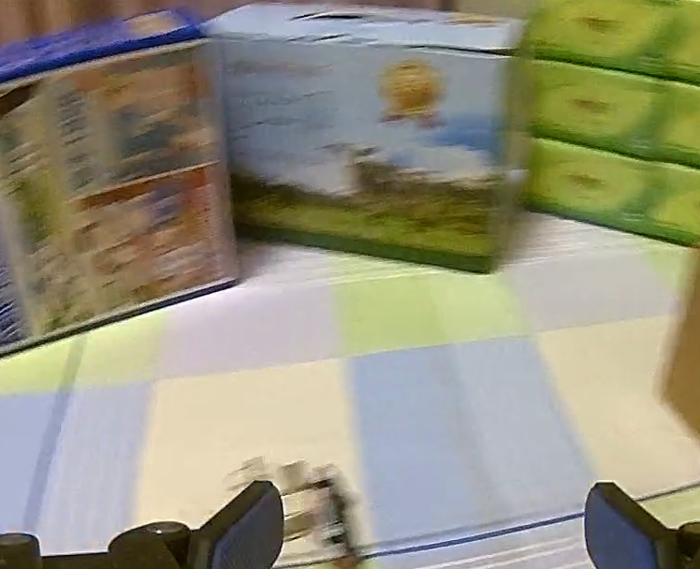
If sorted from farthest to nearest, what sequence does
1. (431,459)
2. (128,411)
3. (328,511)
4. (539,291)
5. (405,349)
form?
(539,291) → (405,349) → (128,411) → (431,459) → (328,511)

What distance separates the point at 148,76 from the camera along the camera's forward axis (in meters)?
0.47

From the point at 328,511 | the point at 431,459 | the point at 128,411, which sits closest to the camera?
the point at 328,511

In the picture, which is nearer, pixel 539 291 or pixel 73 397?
pixel 73 397

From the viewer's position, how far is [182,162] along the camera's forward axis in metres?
0.52

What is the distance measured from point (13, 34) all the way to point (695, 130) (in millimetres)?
1342

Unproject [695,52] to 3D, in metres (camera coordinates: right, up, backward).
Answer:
(0.294, 0.207, -0.530)

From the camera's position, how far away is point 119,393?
0.49 metres

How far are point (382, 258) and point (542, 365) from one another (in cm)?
18.7

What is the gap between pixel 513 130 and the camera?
1.848 ft

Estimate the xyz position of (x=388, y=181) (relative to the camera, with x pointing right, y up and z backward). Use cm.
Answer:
(3.2, 8.7, -58.1)

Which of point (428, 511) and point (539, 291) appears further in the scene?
point (539, 291)

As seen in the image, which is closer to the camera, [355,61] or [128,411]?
[128,411]

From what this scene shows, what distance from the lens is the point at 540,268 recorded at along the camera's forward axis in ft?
2.00

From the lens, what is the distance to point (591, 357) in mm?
507

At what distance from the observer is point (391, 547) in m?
0.38

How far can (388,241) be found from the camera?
2.016 ft

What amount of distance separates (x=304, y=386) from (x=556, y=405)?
179 mm

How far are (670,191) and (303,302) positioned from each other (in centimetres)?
35.6

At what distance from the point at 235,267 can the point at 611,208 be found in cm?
36.2

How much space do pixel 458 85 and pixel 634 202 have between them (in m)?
0.24

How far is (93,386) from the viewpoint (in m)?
0.50

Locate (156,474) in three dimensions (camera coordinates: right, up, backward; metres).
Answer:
(-0.128, -0.121, -0.431)
